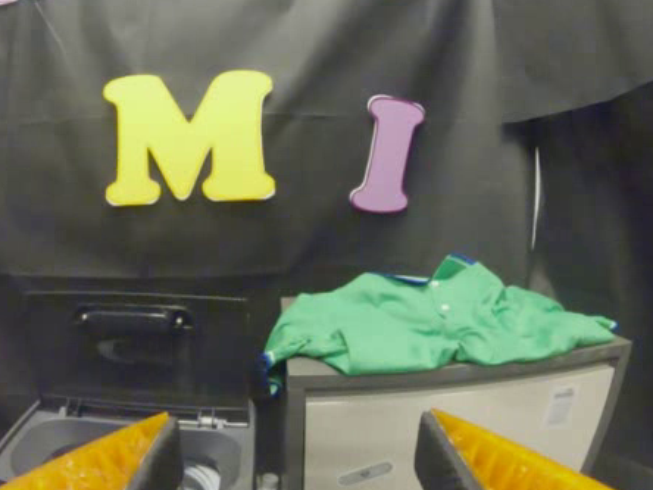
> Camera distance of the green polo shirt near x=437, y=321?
~54.1 centimetres
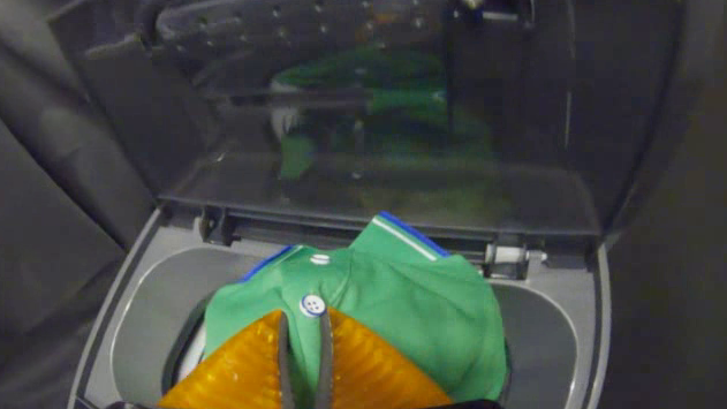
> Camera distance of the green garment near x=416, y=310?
~14.2 centimetres
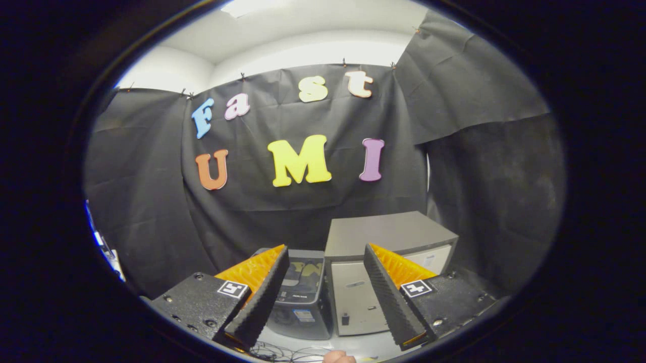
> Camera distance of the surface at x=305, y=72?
~87.9 centimetres
